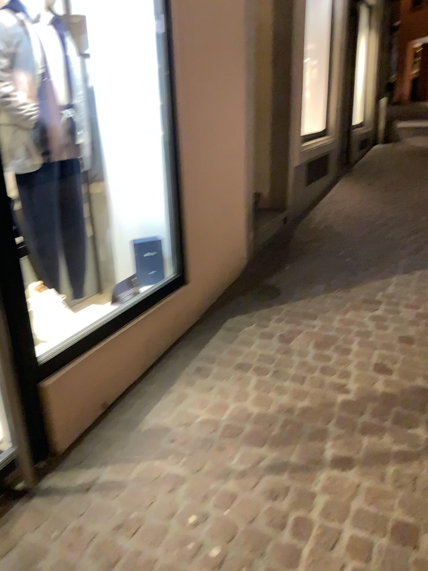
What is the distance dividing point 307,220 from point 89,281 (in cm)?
221

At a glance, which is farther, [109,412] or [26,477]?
[109,412]

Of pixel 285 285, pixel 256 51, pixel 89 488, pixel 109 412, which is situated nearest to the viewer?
pixel 89 488

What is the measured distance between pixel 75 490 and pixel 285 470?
0.74 m

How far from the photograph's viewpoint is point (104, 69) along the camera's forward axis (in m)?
2.50

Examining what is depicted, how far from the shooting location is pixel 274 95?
4.34 m

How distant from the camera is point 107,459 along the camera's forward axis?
5.86ft

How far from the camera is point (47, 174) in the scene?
2.36 metres

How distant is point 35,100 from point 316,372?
1.84 m

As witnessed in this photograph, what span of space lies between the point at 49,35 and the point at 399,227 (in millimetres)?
3303

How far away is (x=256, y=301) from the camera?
311 centimetres

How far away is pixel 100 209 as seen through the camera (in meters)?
3.65

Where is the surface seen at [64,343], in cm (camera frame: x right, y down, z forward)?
(-59, 26, 188)

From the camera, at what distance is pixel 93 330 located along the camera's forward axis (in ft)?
6.63

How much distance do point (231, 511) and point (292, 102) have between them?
12.4 feet

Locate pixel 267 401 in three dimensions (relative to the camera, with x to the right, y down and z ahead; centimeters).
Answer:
(24, 54, 209)

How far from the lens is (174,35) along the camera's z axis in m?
2.38

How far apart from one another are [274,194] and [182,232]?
84.5 inches

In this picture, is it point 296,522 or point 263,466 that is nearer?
point 296,522

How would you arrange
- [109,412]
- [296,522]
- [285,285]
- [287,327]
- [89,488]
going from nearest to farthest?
[296,522]
[89,488]
[109,412]
[287,327]
[285,285]

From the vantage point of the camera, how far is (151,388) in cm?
222

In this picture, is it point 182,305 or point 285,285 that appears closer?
point 182,305

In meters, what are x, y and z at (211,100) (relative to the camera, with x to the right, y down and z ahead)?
(-0.01, -1.08, 2.85)
